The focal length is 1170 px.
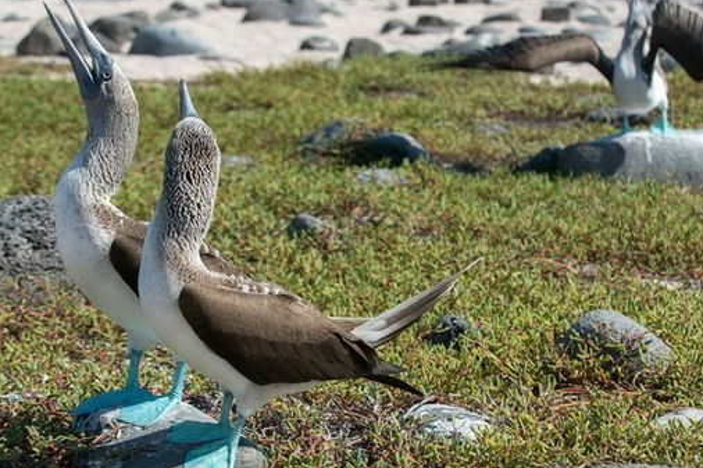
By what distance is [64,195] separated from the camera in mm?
3302

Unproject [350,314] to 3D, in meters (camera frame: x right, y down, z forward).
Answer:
(0.00, 0.34, 4.95)

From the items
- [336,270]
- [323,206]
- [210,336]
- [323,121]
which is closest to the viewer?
[210,336]

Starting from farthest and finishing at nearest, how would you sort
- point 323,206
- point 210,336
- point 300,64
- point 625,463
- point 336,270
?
1. point 300,64
2. point 323,206
3. point 336,270
4. point 625,463
5. point 210,336

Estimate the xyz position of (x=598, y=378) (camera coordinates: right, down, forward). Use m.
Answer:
(0.90, 0.53, 4.29)

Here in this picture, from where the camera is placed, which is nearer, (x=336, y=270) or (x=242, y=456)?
(x=242, y=456)

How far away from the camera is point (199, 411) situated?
3.49 metres

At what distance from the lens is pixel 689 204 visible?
699cm

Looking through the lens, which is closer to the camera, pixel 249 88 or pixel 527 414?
pixel 527 414

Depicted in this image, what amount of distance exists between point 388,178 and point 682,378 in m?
3.65

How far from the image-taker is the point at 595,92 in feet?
36.7

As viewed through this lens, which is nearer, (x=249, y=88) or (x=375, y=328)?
(x=375, y=328)

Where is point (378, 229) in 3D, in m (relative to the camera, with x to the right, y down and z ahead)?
(0.15, -0.02, 6.39)

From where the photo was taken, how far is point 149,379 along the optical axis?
4.19m

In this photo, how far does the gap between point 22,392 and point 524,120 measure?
674cm

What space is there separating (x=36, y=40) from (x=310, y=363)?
11879 millimetres

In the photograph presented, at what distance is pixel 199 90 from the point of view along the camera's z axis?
11426 mm

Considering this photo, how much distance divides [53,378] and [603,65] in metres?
5.19

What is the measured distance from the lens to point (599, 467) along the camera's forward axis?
3.43 m

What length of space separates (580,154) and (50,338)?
4.19 metres

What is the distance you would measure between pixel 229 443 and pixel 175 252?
54cm

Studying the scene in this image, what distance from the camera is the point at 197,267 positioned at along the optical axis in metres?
3.04

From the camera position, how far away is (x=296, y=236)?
6249 millimetres
